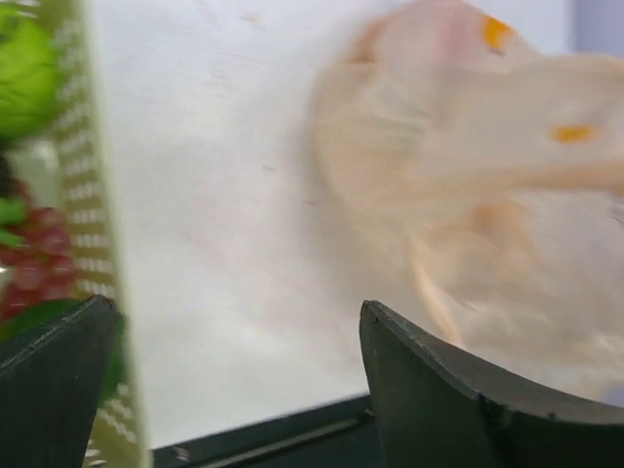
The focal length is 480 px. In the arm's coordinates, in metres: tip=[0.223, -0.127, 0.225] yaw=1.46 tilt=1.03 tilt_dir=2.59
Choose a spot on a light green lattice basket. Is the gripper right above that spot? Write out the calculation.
Light green lattice basket: pixel (83, 148)
Where the gripper would land: (77, 280)
Gap right in the image ≈ -0.004 m
Gap up in the image ≈ 0.077 m
Image right, in the arm's axes = (cos(yaw), sin(yaw)) = (cos(1.46), sin(1.46)) = (0.111, 0.994)
Image up, in the arm's axes = (-sin(yaw), cos(yaw)) = (-0.994, 0.111)
Move = gap right × image right + gap up × image up = -0.004 × (0.111, 0.994) + 0.077 × (-0.994, 0.111) = (-0.077, 0.005) m
New position = tip + move = (0.223, -0.127) + (-0.077, 0.005) = (0.146, -0.122) m
Distance to move = √((-0.077)² + 0.005²) = 0.077 m
Lined up (within 0.02 m)? 0.077 ≥ 0.02, so no
